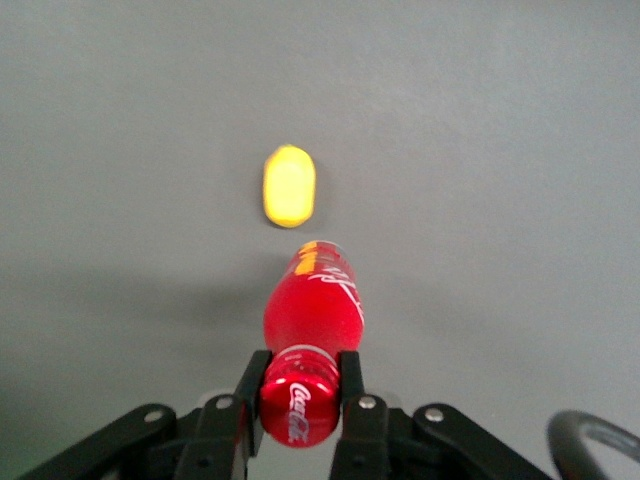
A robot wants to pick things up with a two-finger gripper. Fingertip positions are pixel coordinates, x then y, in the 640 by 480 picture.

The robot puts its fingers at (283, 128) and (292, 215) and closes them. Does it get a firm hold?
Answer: No

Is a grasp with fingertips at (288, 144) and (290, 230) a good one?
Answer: Yes

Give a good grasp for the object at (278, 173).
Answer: [[255, 184], [323, 190]]

